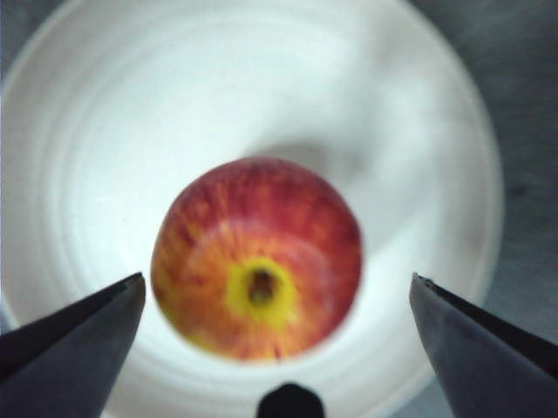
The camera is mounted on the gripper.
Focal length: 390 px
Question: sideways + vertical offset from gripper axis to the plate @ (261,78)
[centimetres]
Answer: Left: 1.0 centimetres, up: 6.3 centimetres.

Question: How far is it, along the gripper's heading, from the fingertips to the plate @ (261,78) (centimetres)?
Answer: Approximately 6.3 centimetres.

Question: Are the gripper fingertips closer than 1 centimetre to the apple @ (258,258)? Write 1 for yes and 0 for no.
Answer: 0

